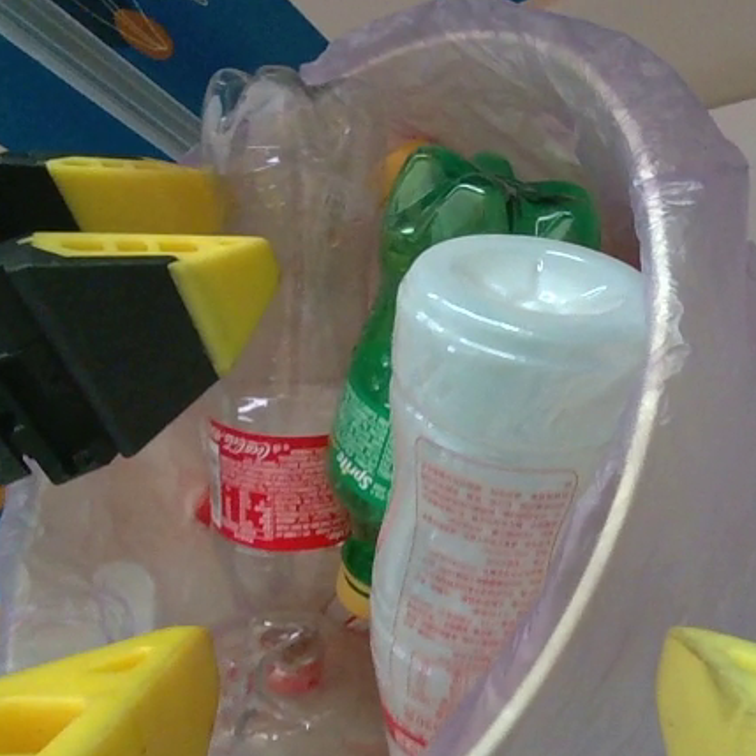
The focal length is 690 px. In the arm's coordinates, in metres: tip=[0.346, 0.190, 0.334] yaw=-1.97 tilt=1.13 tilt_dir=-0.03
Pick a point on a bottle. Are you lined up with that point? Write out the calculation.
Bottle: pixel (520, 344)
Spot straight below the gripper: (534, 687)
Offset right in the image: about 0.009 m (as if seen from straight overhead; perspective puts the point's pixel left of the landing spot)
Offset up in the image: about 0.055 m
Image right, in the arm's axes = (cos(yaw), sin(yaw)) = (cos(-1.97), sin(-1.97)) = (-0.389, -0.921)
Image up, in the arm's axes = (-sin(yaw), cos(yaw)) = (0.921, -0.389)
Move = offset right * image right + offset up * image up = 0.009 * (-0.389, -0.921) + 0.055 * (0.921, -0.389) = (0.047, -0.030) m
New position = tip + move = (0.346, 0.190) + (0.047, -0.030) = (0.393, 0.160) m
Length of the move = sqrt(0.047^2 + (-0.030)^2) = 0.056 m
Lined up (within 0.02 m)? 0.056 >= 0.02, so no
